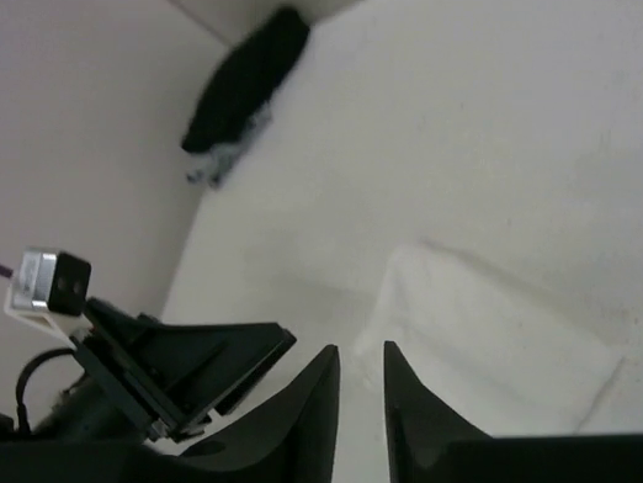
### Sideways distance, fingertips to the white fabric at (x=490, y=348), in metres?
right 0.080

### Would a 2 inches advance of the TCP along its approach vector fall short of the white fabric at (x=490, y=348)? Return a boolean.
true

